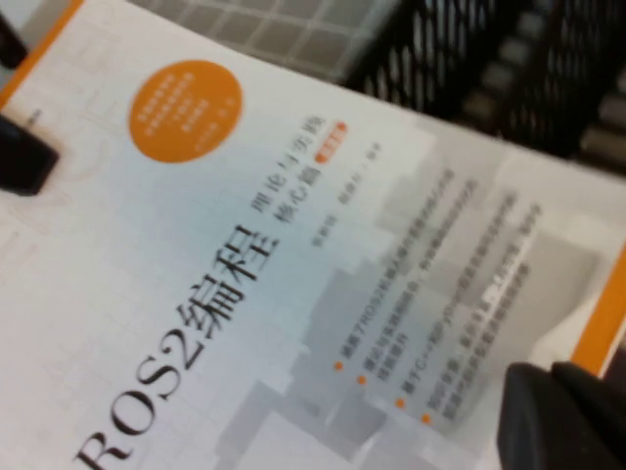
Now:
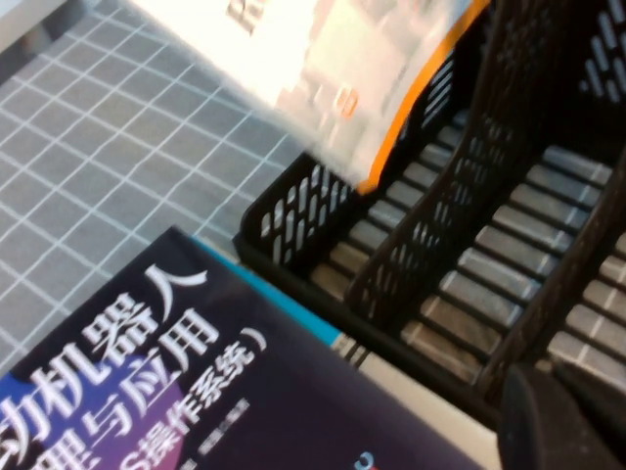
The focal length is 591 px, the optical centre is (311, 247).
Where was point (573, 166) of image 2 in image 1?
out of view
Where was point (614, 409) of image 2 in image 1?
on the gripper
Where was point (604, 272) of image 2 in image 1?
out of view
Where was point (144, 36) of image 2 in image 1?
out of view
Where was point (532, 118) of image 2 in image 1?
out of view
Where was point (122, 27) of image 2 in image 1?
out of view
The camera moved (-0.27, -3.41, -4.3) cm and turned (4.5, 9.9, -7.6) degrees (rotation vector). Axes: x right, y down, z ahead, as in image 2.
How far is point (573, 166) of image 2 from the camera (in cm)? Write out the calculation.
In image 1: out of view, so can't triangulate
Depth by eye ≈ 47.5 cm
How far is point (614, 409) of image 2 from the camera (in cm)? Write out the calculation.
In image 1: it moves with the camera, so can't triangulate
Depth by eye ≈ 9.5 cm
